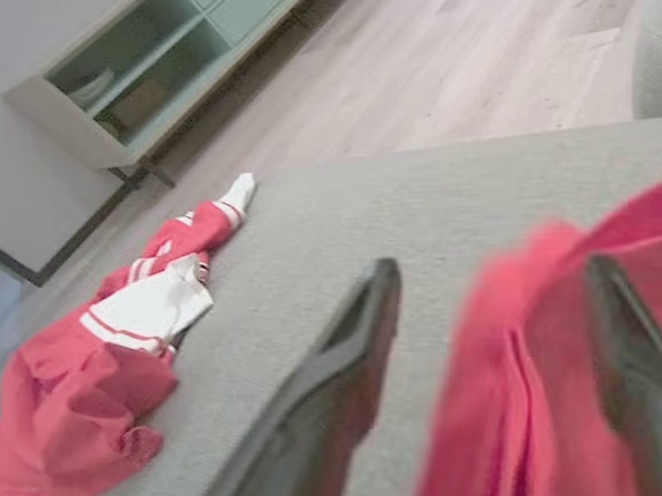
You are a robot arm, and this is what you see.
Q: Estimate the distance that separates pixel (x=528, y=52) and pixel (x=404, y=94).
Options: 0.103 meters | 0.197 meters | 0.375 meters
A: 0.375 meters
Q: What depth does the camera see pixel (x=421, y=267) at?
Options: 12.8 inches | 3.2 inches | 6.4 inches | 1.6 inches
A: 12.8 inches
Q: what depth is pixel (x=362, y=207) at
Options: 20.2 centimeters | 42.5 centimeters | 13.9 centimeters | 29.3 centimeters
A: 42.5 centimeters
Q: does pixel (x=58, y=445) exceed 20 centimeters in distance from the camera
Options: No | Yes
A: Yes
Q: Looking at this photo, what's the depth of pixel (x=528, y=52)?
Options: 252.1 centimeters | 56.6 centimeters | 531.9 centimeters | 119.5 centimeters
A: 119.5 centimeters
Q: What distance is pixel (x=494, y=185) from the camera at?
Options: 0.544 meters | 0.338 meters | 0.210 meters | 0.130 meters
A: 0.338 meters
